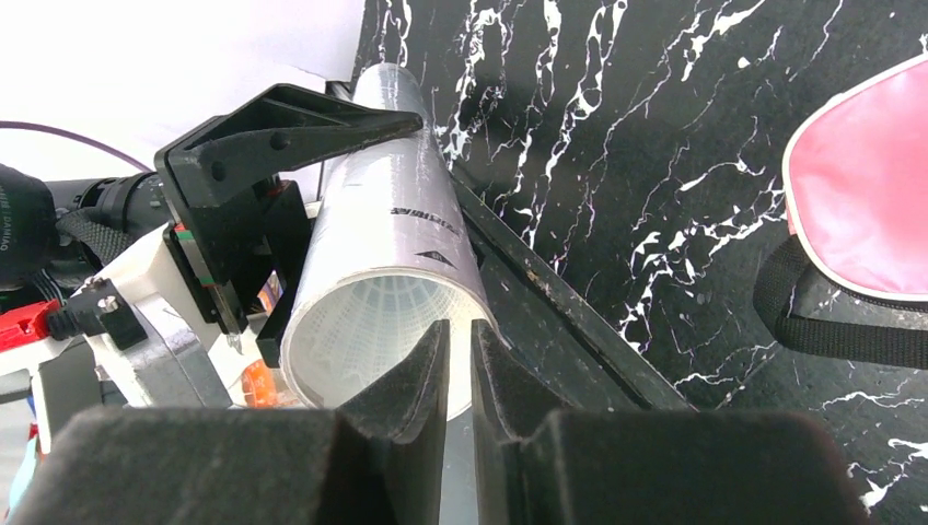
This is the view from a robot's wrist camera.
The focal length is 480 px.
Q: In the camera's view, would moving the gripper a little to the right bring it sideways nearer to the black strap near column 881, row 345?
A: yes
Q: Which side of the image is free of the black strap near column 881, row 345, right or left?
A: left
